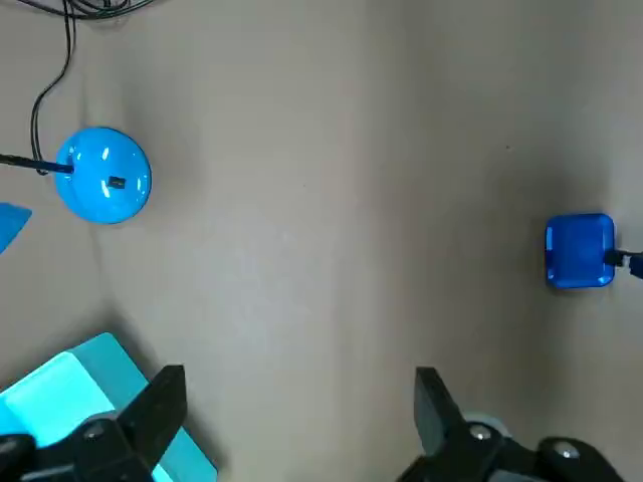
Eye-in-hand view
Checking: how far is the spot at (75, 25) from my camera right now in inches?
21.6 inches
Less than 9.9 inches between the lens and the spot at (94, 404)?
no
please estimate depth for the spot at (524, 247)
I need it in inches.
23.1 inches
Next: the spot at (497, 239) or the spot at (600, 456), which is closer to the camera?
the spot at (600, 456)
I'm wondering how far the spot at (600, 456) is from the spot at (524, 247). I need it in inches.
21.9 inches
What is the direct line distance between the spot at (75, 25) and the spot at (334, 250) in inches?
19.3 inches
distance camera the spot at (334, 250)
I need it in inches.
23.3 inches
